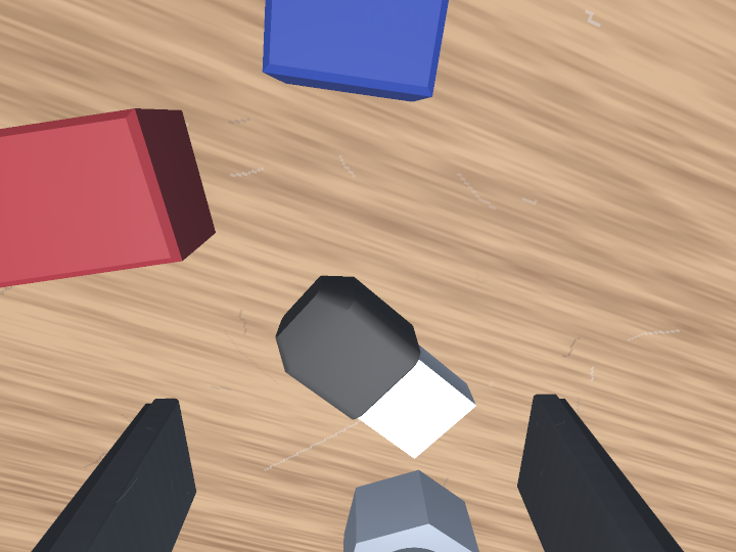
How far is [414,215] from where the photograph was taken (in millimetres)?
93

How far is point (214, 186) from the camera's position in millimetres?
89

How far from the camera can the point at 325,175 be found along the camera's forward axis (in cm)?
8.9

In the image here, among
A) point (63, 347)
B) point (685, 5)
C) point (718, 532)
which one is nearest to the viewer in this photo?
point (685, 5)

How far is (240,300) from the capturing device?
0.098m

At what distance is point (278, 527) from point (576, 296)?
0.344 ft

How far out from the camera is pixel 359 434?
0.372ft

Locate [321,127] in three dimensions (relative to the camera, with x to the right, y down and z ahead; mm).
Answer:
(-9, -30, 86)

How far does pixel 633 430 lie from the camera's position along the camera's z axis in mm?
116

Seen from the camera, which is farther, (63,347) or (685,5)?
(63,347)

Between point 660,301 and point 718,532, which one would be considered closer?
point 660,301

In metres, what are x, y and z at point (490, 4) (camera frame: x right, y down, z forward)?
(0.023, -0.051, 0.079)

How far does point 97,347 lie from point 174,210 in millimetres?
51

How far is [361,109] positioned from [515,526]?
0.125m

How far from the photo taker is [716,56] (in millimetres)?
84

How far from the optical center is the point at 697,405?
0.114 m

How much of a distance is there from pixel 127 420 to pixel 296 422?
43mm
